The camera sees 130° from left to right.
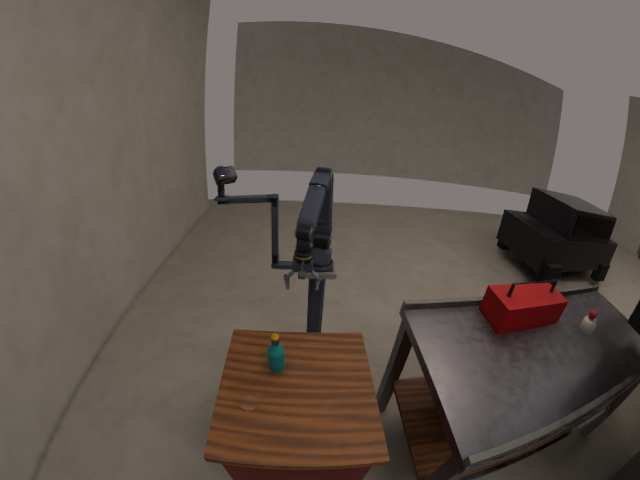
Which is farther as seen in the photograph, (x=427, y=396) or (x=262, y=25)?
(x=262, y=25)

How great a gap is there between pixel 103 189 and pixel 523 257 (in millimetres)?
4772

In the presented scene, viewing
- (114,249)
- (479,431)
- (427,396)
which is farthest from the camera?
(114,249)

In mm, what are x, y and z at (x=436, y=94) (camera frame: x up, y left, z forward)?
(4192, -3357, 6915)

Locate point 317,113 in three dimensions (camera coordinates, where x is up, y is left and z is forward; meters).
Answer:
(3.422, 0.068, 7.117)

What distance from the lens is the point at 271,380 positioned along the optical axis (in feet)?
3.358

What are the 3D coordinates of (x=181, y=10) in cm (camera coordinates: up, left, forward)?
(294.8, 177.9, 246.4)

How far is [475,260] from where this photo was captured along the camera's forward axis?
11.800 ft

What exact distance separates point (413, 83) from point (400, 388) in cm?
781.4

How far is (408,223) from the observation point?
15.379 feet

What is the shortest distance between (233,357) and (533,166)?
10995mm

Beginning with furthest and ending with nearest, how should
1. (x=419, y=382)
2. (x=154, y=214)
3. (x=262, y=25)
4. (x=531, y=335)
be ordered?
(x=262, y=25)
(x=154, y=214)
(x=419, y=382)
(x=531, y=335)

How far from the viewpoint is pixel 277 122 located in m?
7.171

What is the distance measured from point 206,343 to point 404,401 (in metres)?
1.567

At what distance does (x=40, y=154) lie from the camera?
109.5 cm

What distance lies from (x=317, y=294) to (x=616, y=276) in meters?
5.949

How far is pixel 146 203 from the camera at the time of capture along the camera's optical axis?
2636 mm

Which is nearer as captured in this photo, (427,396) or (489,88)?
(427,396)

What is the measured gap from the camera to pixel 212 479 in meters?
1.087

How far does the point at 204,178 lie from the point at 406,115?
574.8 cm

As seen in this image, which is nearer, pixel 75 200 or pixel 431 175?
pixel 75 200

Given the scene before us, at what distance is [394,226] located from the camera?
4520 mm

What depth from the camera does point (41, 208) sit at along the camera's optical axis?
1.169 m
